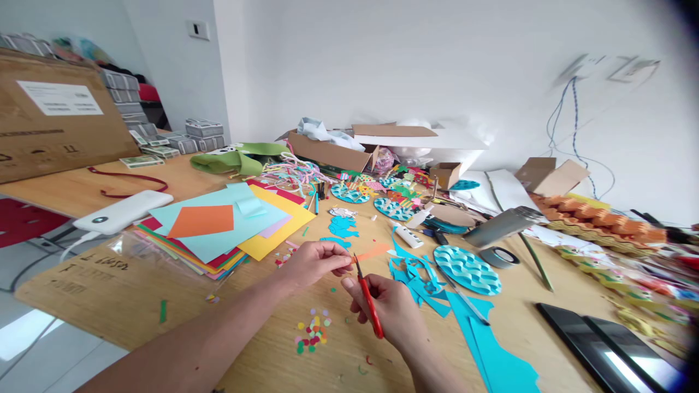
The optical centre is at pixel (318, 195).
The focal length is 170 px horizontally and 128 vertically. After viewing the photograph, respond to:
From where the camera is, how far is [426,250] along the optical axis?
44.8 cm

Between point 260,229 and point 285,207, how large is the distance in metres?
0.104

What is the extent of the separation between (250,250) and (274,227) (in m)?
0.083

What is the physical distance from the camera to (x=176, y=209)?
1.326ft

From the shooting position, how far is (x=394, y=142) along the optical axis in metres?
0.667

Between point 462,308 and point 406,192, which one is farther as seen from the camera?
point 406,192

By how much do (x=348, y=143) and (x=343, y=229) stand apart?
1.346ft

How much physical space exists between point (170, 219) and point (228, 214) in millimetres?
115

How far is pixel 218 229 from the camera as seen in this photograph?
0.369 metres

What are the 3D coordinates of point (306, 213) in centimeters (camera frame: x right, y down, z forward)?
(-3.4, 6.6, 47.1)

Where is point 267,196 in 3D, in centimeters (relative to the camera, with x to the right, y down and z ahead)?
(-14.9, 0.4, 49.0)

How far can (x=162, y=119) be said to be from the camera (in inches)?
52.56

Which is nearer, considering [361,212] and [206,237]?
[206,237]

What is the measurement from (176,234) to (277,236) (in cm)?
19.5

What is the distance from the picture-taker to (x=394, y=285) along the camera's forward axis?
0.221 m

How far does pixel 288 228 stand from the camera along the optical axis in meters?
0.411

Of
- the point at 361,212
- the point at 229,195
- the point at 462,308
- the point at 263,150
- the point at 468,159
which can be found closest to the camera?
the point at 462,308

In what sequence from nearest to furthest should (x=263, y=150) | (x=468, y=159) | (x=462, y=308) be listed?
(x=462, y=308) < (x=263, y=150) < (x=468, y=159)

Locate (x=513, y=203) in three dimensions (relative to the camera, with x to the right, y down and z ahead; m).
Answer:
(0.853, 0.048, 0.751)

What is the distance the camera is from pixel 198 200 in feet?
1.444

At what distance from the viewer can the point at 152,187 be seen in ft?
1.490

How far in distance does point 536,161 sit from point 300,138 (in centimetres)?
121.0

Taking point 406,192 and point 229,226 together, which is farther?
point 406,192
